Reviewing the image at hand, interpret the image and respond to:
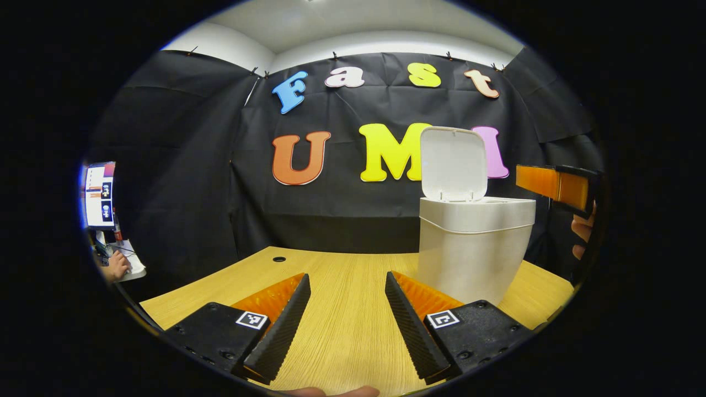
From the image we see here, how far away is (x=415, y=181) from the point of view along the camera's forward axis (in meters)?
0.67

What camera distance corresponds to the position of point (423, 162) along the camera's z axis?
1.122ft

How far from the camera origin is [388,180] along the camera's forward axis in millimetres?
693

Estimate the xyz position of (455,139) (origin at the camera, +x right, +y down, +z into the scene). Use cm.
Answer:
(24.0, -16.4, 32.5)

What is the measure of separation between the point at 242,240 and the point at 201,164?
1.559 feet

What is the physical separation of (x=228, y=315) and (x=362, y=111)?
868mm

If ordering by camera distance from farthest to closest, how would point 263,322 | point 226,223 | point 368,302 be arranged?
point 226,223
point 368,302
point 263,322

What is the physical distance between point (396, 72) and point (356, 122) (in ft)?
1.47

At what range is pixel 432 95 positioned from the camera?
25.55 inches

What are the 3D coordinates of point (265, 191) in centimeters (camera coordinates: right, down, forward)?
(-39.4, -6.2, 75.0)

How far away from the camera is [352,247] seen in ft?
2.32

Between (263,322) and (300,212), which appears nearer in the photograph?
(263,322)

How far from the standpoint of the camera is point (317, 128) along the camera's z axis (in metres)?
0.74

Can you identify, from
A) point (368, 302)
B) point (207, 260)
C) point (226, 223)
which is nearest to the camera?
point (368, 302)

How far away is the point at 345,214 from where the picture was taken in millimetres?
709

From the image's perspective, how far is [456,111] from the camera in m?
0.63

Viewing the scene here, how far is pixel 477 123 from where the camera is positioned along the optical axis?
595 mm

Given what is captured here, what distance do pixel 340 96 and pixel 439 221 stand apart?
0.82 m

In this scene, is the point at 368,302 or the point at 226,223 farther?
the point at 226,223

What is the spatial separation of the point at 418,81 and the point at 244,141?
974 millimetres

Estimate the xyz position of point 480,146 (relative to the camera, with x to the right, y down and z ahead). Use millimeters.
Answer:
(311, -155, 318)

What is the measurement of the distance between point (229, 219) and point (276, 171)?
0.37m

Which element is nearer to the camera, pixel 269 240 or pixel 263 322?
pixel 263 322
